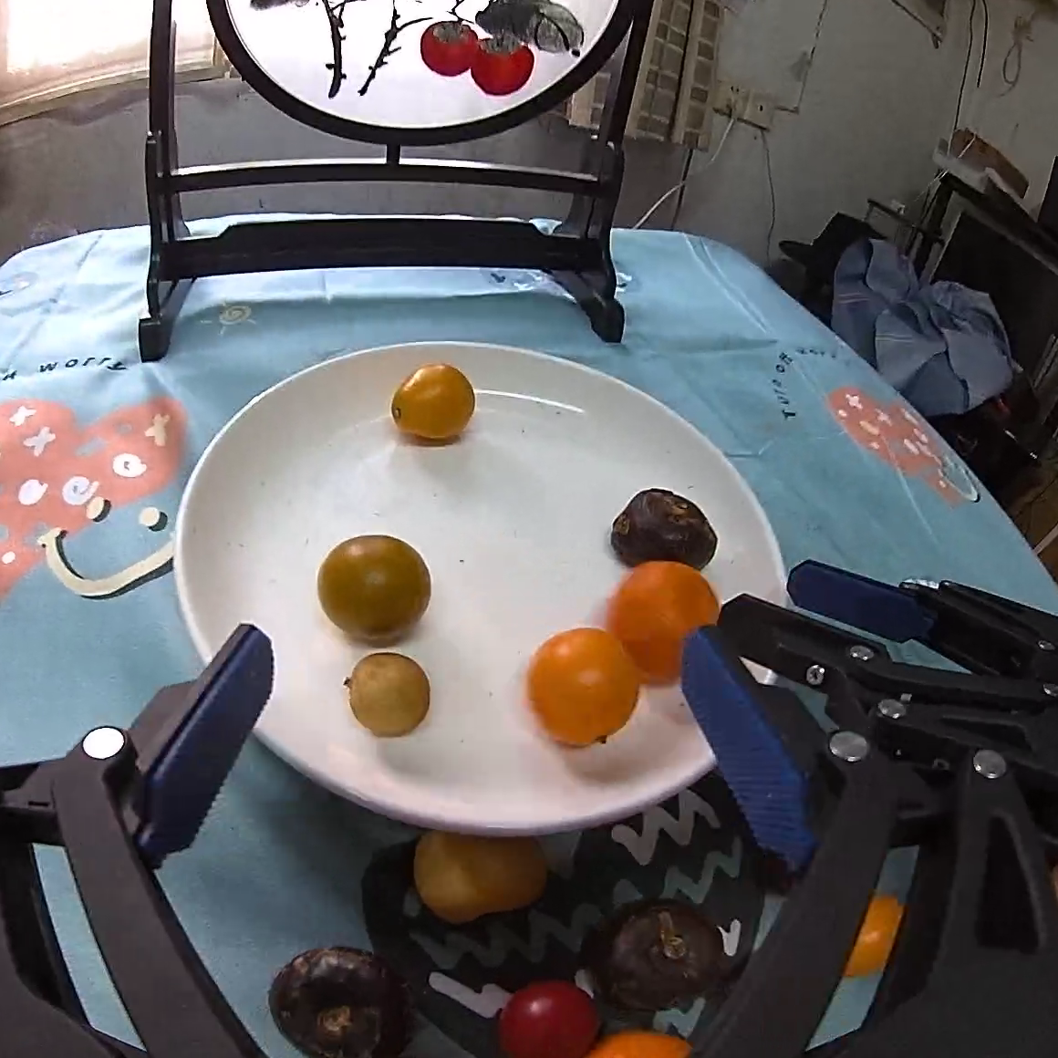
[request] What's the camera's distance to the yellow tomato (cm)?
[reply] 27.3 cm
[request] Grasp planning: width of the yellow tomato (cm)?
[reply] 4.2 cm
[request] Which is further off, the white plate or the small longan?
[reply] the white plate
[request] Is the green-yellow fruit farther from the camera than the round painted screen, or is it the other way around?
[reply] the round painted screen
